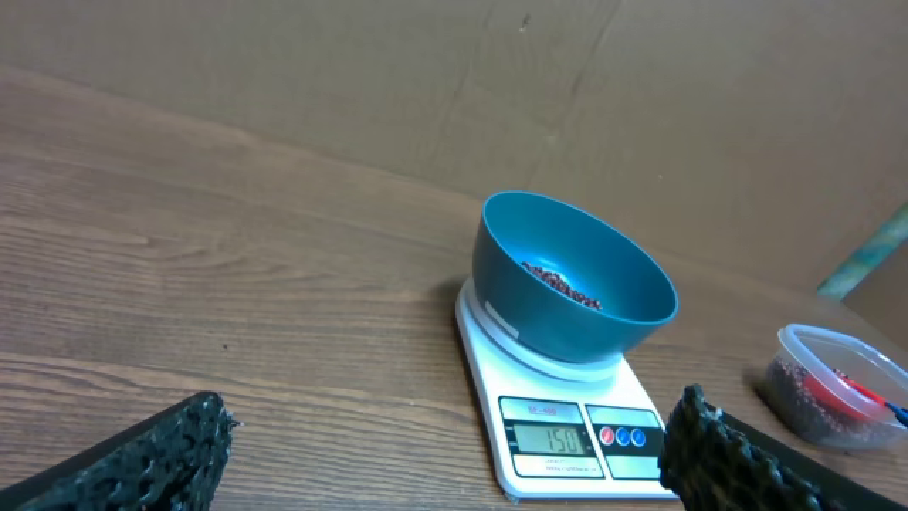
### Relative to the camera, where is the display? Axes are x right, y down, z forward; units are inches.
[2.2, 4.7, 11.9]

